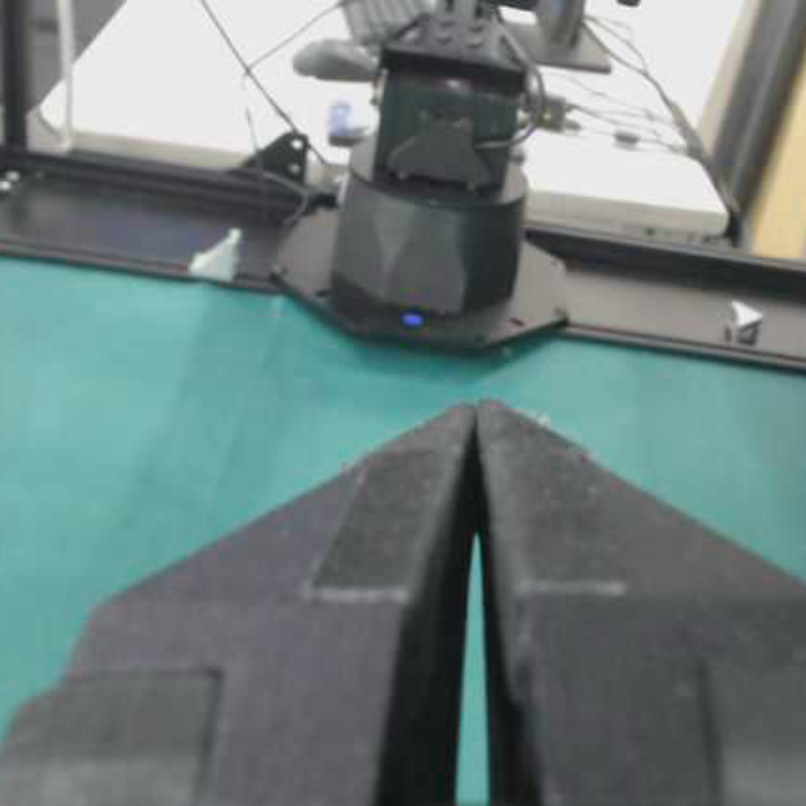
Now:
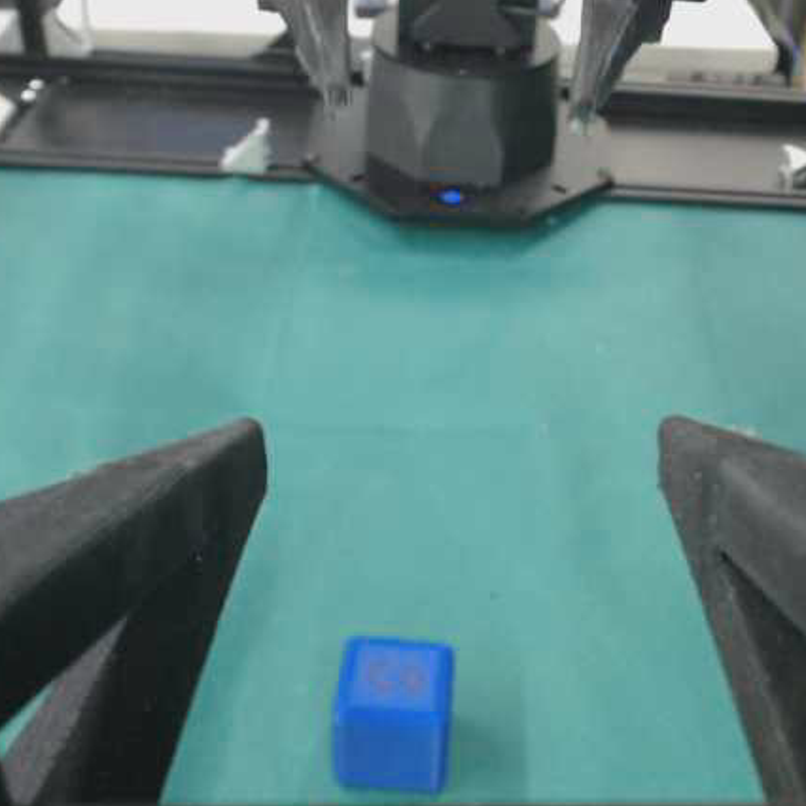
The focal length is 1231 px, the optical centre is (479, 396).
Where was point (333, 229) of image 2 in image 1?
[295, 341]
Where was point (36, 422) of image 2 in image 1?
out of view
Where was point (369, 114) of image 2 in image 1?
[339, 234]
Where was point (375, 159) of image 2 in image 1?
[341, 277]
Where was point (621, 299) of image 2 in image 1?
[569, 433]
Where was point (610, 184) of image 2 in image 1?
[565, 322]
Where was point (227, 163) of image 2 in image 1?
[196, 268]
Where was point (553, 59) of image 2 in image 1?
[520, 200]
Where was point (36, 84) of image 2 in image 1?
[13, 175]
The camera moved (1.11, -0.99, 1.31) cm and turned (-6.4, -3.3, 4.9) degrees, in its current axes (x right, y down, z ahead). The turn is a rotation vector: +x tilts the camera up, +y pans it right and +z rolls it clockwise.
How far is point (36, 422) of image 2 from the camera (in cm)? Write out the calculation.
Match in image 1: out of view, so can't triangulate
Estimated depth ≈ 56.2 cm
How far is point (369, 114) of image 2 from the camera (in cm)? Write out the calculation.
Match in image 1: (339, 234)
Lens distortion: small
Without the rotation = (339, 234) rotated by (6.4, 3.3, -4.9) degrees = (389, 103)
Disparity in x = 389 − 369 = 20 px
Pixels from centre = 389 − 479 = -90 px
Depth = (focal length × move right − pixels from centre × move ahead) / disparity = (1231 × 1.11 − (-90) × 1.31) / 20 = (1366.41 − (-117.9)) / 20 = 1484.31 / 20 = 74.2 cm
